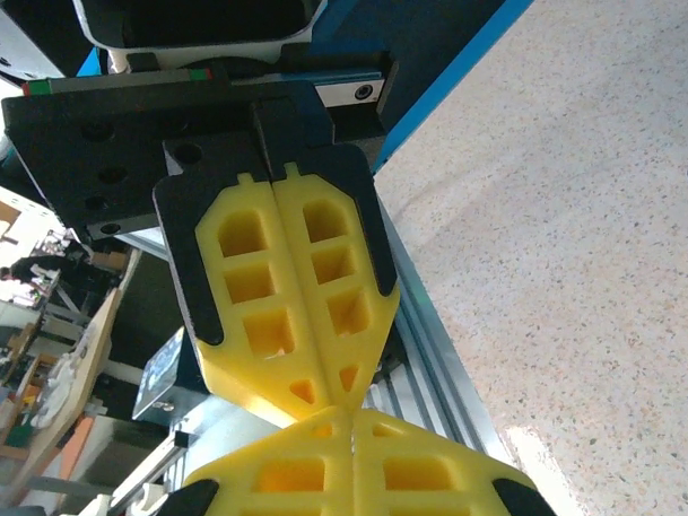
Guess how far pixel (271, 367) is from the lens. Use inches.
3.8 inches.
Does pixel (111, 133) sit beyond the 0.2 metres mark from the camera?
No.
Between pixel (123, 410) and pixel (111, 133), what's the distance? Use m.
2.220 metres.
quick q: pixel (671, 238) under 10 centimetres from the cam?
No.
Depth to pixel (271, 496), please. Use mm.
60 millimetres.
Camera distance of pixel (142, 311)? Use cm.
222.0 centimetres.
